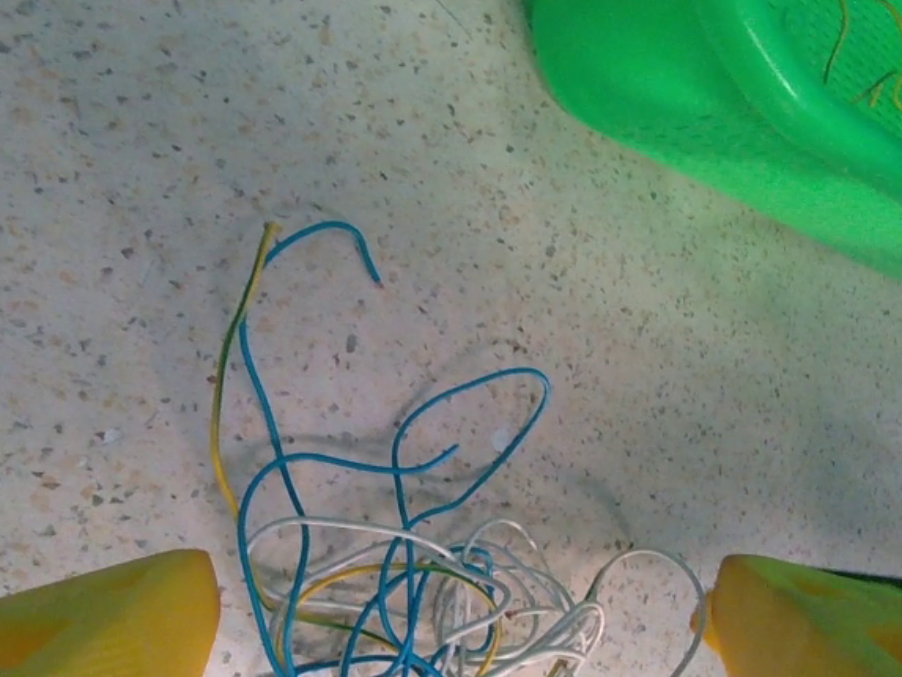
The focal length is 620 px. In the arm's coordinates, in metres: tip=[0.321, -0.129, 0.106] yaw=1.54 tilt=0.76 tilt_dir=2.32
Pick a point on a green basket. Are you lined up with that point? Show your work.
Green basket: at (732, 109)
Spot straight below the gripper: (278, 491)
Offset right in the picture ≈ 0.107 m
Offset up in the picture ≈ 0.108 m
Picture right, in the arm's axes = (cos(yaw), sin(yaw)) = (cos(1.54), sin(1.54)) = (0.031, 1.000)
Picture up, in the arm's axes = (-sin(yaw), cos(yaw)) = (-1.000, 0.031)
Move = offset right × picture right + offset up × picture up = 0.107 × (0.031, 1.000) + 0.108 × (-1.000, 0.031) = (-0.105, 0.110) m
New position = tip + move = (0.321, -0.129) + (-0.105, 0.110) = (0.216, -0.019) m
Distance to move = √((-0.105)² + 0.110²) = 0.152 m
Lined up (within 0.02 m)? 0.152 ≥ 0.02, so no
